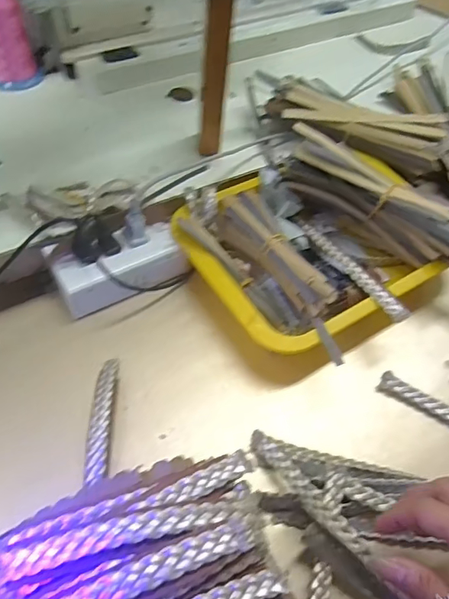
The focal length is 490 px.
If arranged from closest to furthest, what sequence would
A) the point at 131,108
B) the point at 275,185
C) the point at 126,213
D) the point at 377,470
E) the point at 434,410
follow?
1. the point at 377,470
2. the point at 434,410
3. the point at 126,213
4. the point at 275,185
5. the point at 131,108

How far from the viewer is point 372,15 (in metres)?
0.751

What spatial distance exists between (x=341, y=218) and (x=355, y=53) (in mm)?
330

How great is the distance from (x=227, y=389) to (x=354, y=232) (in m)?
0.228

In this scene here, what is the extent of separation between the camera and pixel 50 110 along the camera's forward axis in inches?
23.32

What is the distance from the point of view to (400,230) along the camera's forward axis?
479mm

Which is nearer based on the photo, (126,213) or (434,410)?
(434,410)

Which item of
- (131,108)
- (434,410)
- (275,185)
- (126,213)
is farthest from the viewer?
(131,108)

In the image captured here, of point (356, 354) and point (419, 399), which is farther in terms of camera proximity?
point (356, 354)

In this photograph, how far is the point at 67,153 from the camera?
0.552 m

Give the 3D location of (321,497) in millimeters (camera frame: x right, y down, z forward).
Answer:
(70, 144, 354)

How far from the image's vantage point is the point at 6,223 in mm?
480

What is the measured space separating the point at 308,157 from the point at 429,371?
24.0 cm

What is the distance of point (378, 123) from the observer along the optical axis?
549 millimetres

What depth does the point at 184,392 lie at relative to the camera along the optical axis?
42.8 centimetres

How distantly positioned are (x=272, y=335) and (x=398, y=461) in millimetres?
143

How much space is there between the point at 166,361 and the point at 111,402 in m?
0.070

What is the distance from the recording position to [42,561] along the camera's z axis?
0.731 ft

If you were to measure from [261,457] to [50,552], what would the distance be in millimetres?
193

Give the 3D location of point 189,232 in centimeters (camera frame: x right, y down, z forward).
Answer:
(-3.3, -6.3, 47.0)

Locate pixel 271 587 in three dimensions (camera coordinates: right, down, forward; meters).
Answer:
(0.023, 0.143, 0.241)

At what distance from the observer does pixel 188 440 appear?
395mm

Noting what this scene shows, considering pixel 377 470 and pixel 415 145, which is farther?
pixel 415 145
